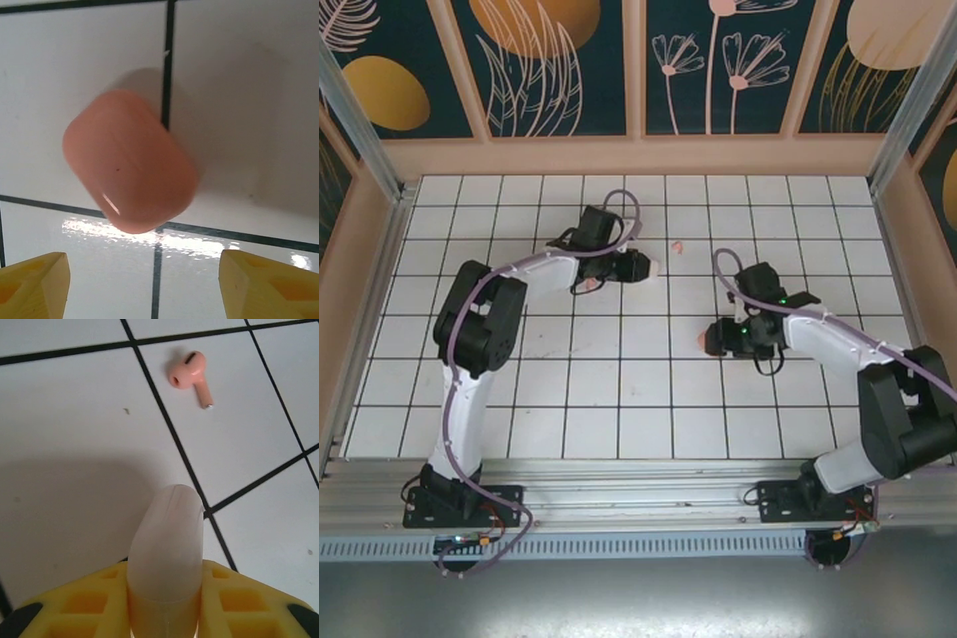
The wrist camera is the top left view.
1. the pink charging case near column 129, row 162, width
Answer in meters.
Around 0.058 meters.
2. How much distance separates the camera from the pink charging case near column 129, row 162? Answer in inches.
Around 4.2 inches.
